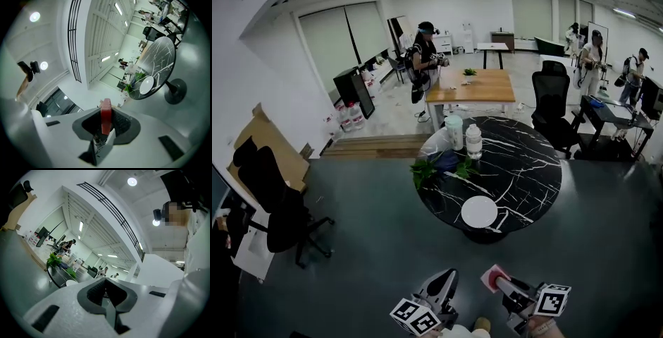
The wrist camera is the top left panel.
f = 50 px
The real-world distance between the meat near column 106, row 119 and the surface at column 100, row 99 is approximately 10.1 feet.
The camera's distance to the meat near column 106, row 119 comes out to 0.3 feet.
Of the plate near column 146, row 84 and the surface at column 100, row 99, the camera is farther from the surface at column 100, row 99.
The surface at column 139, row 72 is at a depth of 1.8 feet.
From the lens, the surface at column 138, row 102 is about 4.5 feet away.
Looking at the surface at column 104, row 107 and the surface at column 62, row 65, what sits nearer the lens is the surface at column 104, row 107.
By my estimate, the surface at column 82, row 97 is 9.3 feet from the camera.
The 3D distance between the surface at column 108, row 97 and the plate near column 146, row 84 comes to 9.9 feet.
